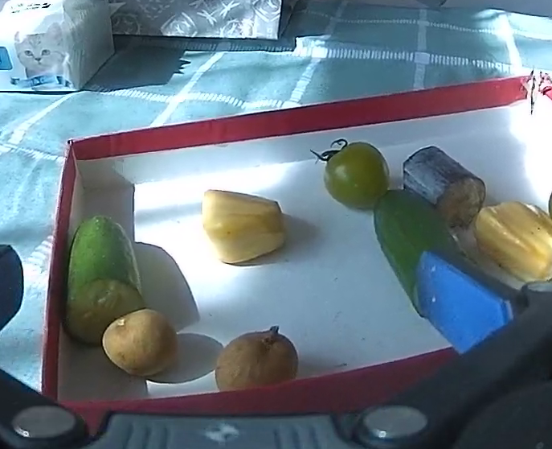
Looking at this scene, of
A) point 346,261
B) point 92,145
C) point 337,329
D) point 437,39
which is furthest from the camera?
point 437,39

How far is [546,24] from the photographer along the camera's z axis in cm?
57.4

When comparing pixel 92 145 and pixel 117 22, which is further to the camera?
pixel 117 22

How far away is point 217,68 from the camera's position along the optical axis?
49.2cm

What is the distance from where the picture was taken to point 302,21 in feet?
1.868

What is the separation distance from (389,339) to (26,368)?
0.155 meters

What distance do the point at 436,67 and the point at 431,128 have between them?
0.134m

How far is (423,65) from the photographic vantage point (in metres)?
0.487

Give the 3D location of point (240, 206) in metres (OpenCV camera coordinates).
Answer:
(-0.017, -0.009, 0.285)

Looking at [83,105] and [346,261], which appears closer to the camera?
[346,261]

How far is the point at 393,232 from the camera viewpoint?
27.8cm

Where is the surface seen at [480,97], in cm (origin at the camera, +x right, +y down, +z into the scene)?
(13.9, -8.1, 38.3)

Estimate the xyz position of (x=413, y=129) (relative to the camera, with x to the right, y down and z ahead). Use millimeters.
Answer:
(88, -58, 371)

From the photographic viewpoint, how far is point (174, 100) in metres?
0.446

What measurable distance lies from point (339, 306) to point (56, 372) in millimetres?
125

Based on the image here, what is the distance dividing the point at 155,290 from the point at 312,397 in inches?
4.11

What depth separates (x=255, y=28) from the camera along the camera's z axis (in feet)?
1.669

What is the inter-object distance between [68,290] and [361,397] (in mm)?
124

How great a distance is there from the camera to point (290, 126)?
0.357 meters

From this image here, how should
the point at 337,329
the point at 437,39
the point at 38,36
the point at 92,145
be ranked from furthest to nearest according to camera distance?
the point at 437,39 > the point at 38,36 > the point at 92,145 > the point at 337,329

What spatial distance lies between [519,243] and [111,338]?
18.6 cm

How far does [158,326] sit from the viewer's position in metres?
0.231

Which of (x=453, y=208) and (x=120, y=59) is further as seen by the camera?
(x=120, y=59)
